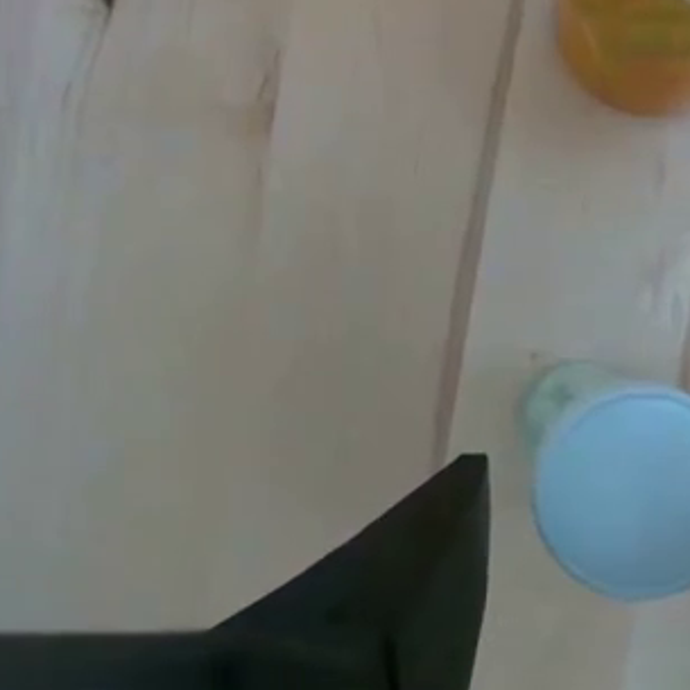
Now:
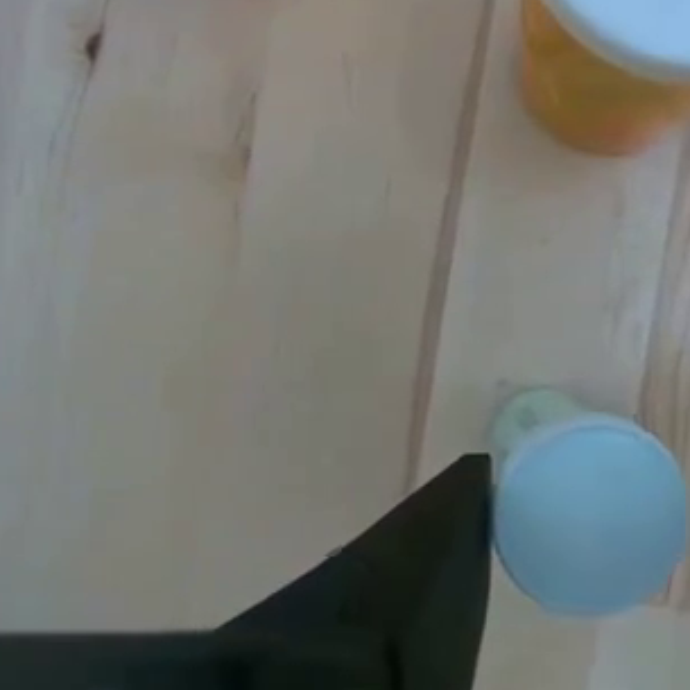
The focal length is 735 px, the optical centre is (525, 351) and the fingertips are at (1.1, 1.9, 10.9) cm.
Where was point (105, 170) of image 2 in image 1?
[121, 126]
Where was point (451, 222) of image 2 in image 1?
[484, 189]
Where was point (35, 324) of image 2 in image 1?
[46, 290]
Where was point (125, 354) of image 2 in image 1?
[140, 323]
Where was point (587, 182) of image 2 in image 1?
[627, 145]
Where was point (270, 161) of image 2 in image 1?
[295, 121]
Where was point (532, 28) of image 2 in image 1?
out of view
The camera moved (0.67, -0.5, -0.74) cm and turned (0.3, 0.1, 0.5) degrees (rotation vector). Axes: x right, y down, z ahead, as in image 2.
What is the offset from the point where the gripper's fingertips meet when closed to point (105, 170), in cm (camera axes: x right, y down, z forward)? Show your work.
In image 1: (121, 126)
Lens distortion: small
With the camera's turn undone = (121, 126) rotated by (-0.3, -0.1, -0.5) degrees = (118, 134)
Disparity in y = 134 − 170 = -36 px
Pixels from centre = 134 − 351 = -217 px
Depth = (focal length × move down − pixels from centre × move ahead) ÷ disparity = (735 × (-0.5) − (-217) × (-0.74)) ÷ (-36) = (-367.5 − 160.58) ÷ (-36) = -528.08 ÷ (-36) = 14.7 cm
Right of the camera = (x − centre x) × depth ÷ focal length = (105 − 525) × 14.7 ÷ 735 = -8.4 cm
Down from the camera = (y − centre y) × depth ÷ focal length = (170 − 351) × 14.7 ÷ 735 = -3.6 cm
Offset = (right, down, depth) − fingertips = (-8.4, -3.6, 14.7) − (1.1, 1.9, 10.9) = (-9.5, -5.5, 3.8) cm
If I closed now, would that point be between the fingertips? no
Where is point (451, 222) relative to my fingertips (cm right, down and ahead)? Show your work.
In image 1: (484, 189)
Lens distortion: small
With the camera's turn undone = (484, 189) rotated by (-0.3, -0.1, -0.5) degrees = (481, 193)
Disparity in x = 481 − 451 = 30 px
Pixels from centre = 481 − 525 = -44 px
Depth = (focal length × move right − pixels from centre × move ahead) ÷ disparity = (735 × 0.67 − (-44) × (-0.74)) ÷ 30 = (492.45 − 32.56) ÷ 30 = 459.89 ÷ 30 = 15.3 cm
Right of the camera = (x − centre x) × depth ÷ focal length = (451 − 525) × 15.3 ÷ 735 = -1.5 cm
Down from the camera = (y − centre y) × depth ÷ focal length = (222 − 351) × 15.3 ÷ 735 = -2.7 cm
Offset = (right, down, depth) − fingertips = (-1.5, -2.7, 15.3) − (1.1, 1.9, 10.9) = (-2.6, -4.6, 4.4) cm
If I closed now, would that point be between the fingertips? no
